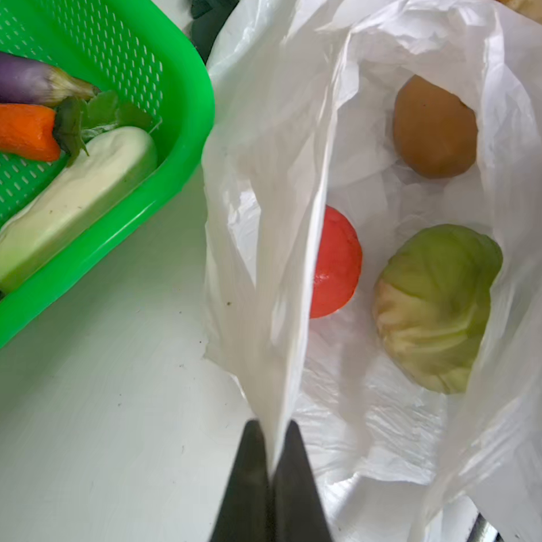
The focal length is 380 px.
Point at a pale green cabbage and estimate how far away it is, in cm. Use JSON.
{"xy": [438, 306], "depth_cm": 22.7}
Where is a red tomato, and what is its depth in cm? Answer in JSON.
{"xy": [334, 261], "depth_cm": 23.8}
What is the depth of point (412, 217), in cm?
31.3
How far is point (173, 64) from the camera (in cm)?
22.6
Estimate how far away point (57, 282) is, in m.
0.189
